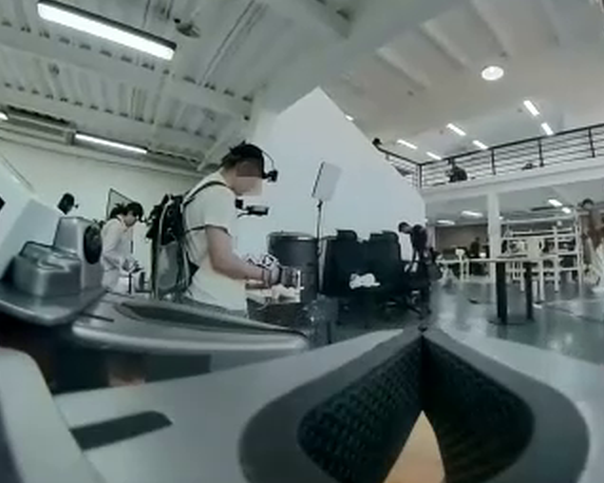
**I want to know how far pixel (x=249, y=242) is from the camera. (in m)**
3.638 m.

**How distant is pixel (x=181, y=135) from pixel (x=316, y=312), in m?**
4.503 m.

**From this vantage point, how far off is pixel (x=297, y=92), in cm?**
280.3 cm.

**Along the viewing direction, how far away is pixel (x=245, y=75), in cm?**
305.2 cm.

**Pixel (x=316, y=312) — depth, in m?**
1.946 m.

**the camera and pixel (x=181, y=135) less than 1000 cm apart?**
Yes.

